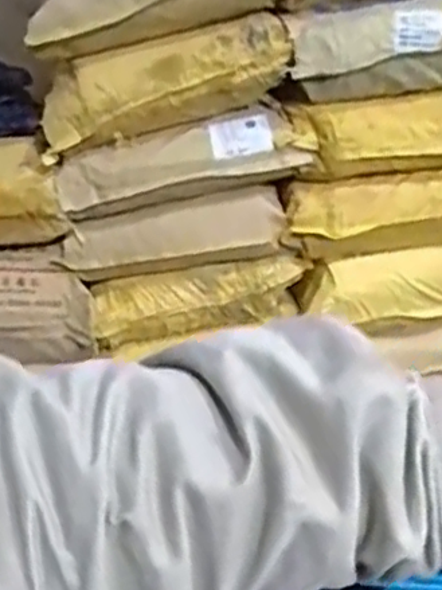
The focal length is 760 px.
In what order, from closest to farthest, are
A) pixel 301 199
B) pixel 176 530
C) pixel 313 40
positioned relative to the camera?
pixel 176 530 → pixel 313 40 → pixel 301 199

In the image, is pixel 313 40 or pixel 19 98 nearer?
pixel 313 40

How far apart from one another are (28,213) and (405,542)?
1119 millimetres

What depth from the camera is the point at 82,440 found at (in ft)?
0.768

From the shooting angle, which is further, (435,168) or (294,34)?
(435,168)

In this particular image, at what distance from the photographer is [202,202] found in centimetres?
130.3

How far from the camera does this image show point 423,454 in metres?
0.238

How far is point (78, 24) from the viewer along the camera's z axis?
1123 millimetres

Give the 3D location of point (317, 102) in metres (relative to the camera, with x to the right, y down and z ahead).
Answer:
(0.155, -0.310, 1.224)

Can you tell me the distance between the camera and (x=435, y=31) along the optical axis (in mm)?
1178

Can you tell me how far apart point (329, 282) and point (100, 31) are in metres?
0.584

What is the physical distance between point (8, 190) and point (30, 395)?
106.5 centimetres

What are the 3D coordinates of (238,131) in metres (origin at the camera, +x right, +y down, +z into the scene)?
(0.028, -0.273, 1.259)

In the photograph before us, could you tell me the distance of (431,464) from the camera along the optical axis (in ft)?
0.780

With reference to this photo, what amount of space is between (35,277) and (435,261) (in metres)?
0.718

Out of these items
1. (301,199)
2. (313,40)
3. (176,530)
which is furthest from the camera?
(301,199)

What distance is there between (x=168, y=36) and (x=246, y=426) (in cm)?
106.5

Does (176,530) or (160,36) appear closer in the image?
(176,530)

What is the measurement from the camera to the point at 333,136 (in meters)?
1.253

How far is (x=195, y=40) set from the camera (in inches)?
47.65

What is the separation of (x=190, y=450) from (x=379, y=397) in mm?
61

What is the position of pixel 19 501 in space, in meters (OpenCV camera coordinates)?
(-0.059, 0.061, 0.221)

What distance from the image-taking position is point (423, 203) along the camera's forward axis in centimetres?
131.7
